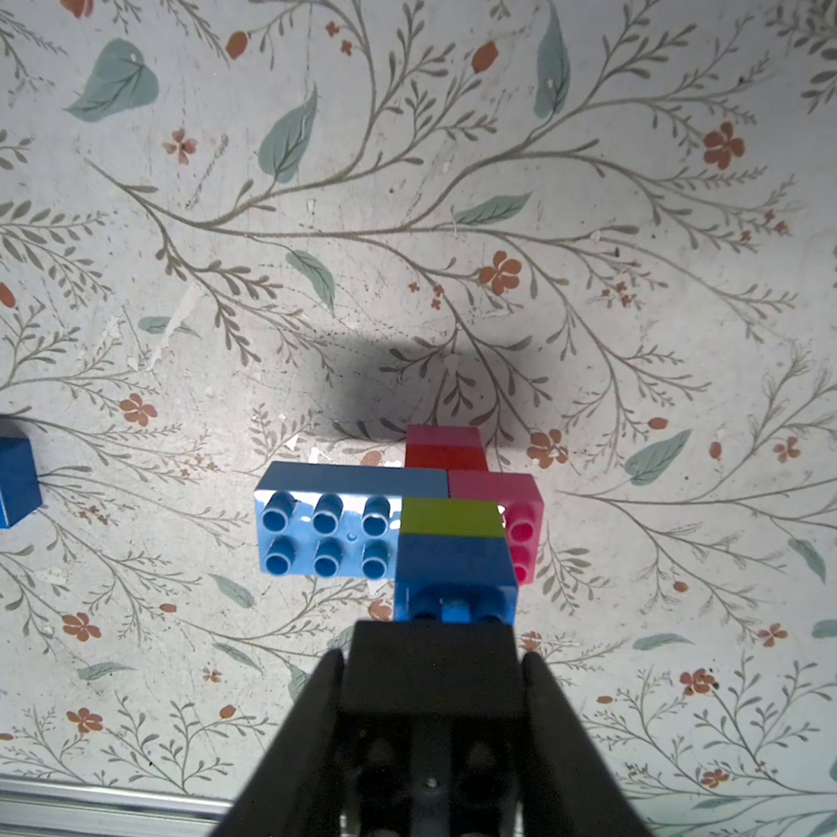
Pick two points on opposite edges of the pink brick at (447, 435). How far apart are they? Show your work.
True span ≈ 3.2 cm
Endpoints: (407, 434), (481, 437)
Apparent span = √((481 − 407)² + (437 − 434)²) = 74 px
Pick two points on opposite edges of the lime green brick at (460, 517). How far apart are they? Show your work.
True span ≈ 3.1 cm
Endpoints: (401, 515), (501, 520)
Apparent span = √((501 − 401)² + (520 − 515)²) = 100 px
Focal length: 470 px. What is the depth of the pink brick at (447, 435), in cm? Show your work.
Depth = focal length × true span ÷ apparent span = 470 × 3.2 ÷ 74 = 20.3 cm
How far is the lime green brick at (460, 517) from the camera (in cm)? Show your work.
Depth = focal length × true span ÷ apparent span = 470 × 3.1 ÷ 100 = 14.6 cm
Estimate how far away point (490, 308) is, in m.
0.192
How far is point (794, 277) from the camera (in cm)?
19.0
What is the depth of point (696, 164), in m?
0.176
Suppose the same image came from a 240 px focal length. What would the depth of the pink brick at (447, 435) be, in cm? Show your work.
Depth = focal length × true span ÷ apparent span = 240 × 3.2 ÷ 74 = 10.4 cm
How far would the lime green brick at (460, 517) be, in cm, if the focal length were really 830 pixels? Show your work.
Depth = focal length × true span ÷ apparent span = 830 × 3.1 ÷ 100 = 25.7 cm
